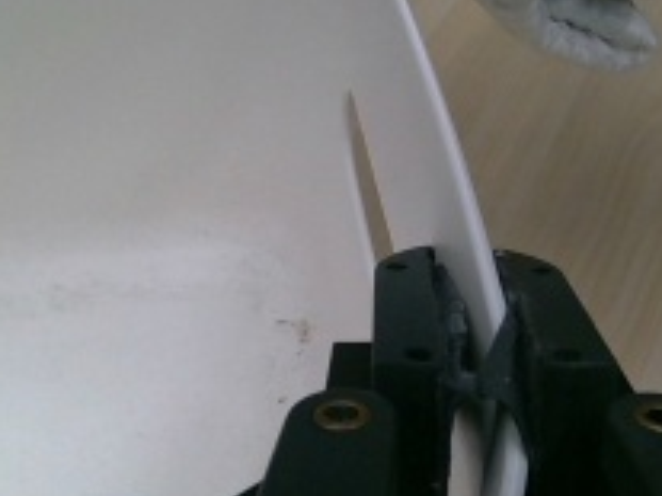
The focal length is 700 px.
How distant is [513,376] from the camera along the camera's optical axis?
0.272 ft

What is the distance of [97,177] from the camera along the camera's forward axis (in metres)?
0.232

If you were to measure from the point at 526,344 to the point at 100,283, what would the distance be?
0.198 m

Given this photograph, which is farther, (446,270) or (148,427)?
(148,427)

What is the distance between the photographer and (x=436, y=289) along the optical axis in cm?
9.6

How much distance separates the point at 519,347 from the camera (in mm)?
83

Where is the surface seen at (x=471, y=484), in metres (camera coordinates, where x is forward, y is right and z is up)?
(0.084, 0.017, -0.029)

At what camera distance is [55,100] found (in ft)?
0.710

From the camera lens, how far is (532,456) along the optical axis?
0.249 feet

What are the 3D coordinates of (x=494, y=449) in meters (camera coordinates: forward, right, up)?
(0.079, 0.019, -0.024)

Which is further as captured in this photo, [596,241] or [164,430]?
[596,241]

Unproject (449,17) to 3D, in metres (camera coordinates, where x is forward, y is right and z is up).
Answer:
(0.369, 0.063, 0.122)

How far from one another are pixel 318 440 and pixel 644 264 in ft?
0.787

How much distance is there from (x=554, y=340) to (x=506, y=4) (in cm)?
9.3

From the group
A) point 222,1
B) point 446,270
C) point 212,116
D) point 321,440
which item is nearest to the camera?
point 321,440

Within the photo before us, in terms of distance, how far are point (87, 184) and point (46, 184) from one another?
12mm

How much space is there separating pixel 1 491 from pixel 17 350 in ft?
0.156

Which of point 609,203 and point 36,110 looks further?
point 609,203

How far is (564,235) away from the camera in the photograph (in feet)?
0.916

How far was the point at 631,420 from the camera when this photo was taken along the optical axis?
0.066m

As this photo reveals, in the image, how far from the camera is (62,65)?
0.688 ft

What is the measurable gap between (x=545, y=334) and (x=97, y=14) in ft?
0.542

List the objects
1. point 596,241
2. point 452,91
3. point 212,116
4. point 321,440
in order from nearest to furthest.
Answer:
point 321,440, point 212,116, point 596,241, point 452,91
